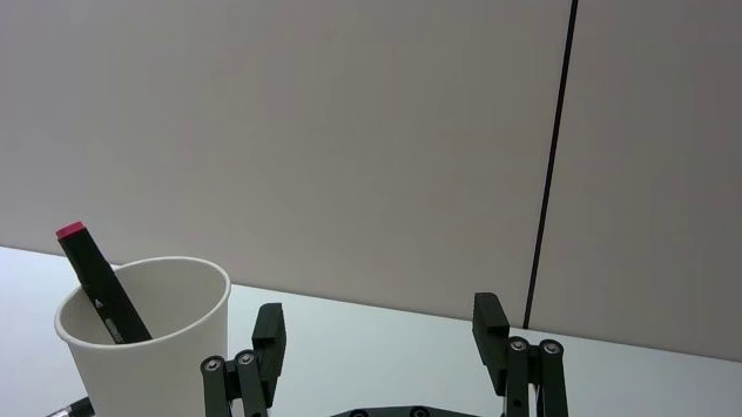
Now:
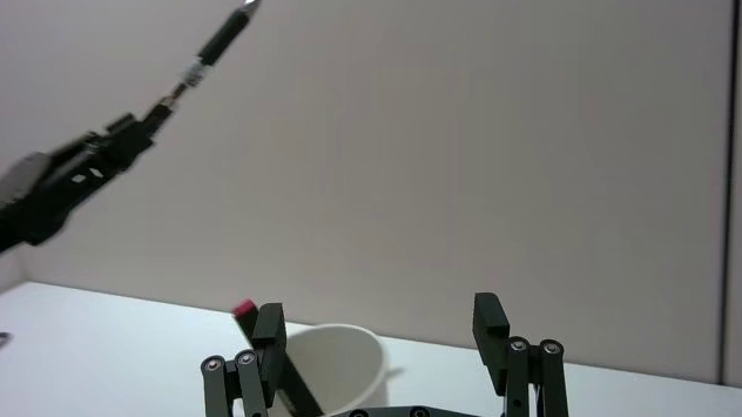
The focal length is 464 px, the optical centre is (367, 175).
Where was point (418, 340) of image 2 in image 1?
[269, 286]
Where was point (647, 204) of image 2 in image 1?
[489, 165]
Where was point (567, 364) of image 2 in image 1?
[406, 310]
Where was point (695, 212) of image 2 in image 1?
[525, 175]
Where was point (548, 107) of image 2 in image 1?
[416, 64]
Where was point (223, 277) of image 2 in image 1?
[56, 214]
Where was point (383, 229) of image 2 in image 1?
[243, 171]
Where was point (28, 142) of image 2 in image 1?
out of view
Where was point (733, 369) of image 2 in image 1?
[536, 312]
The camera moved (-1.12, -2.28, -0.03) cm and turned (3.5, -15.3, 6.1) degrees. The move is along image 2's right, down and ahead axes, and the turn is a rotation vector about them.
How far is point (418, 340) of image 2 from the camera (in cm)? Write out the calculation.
Same point in image 1: (269, 286)
Lens distortion: small
With the camera's turn undone = (269, 286) rotated by (-3.5, 15.3, -6.1) degrees = (407, 318)
Parallax in y = 318 - 340 = -22 px
Pixels from centre = 318 - 175 = 143 px
Depth = (focal length * move down - pixels from centre * move ahead) / parallax = (464 * (-2.28) - 143 * (-0.03)) / (-22) = (-1057.92 - (-4.29)) / (-22) = -1053.63 / (-22) = 47.9 cm
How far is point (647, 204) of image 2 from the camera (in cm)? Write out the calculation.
Same point in image 1: (489, 165)
Lens distortion: small
With the camera's turn undone = (489, 165) rotated by (-3.5, 15.3, -6.1) degrees = (634, 172)
Parallax in y = 172 - 204 = -32 px
Pixels from centre = 172 - 175 = -3 px
Depth = (focal length * move down - pixels from centre * move ahead) / parallax = (464 * (-2.28) - (-3) * (-0.03)) / (-32) = (-1057.92 - 0.09) / (-32) = -1058.01 / (-32) = 33.1 cm
